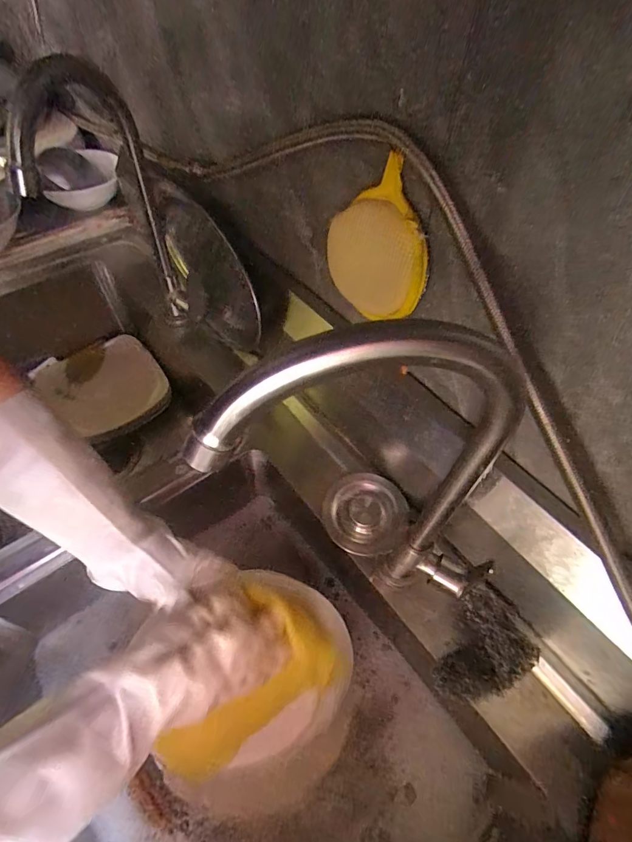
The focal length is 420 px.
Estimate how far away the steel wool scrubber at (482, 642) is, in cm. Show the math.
Opposite edges: (515, 606), (439, 686)
Physical size ≈ 9.4 cm
Size in pixels = sqrt((515 - 439)^2 + (686 - 606)^2) = 110 px
Distance = focal length * physical size / size in pixels = 420 * 9.4 / 110 = 35.9 cm
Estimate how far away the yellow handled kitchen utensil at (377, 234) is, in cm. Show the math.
Opposite edges: (391, 149), (368, 320)
Physical size ≈ 13.5 cm
Size in pixels = sqrt((391 - 368)^2 + (320 - 149)^2) = 173 px
Distance = focal length * physical size / size in pixels = 420 * 13.5 / 173 = 32.8 cm
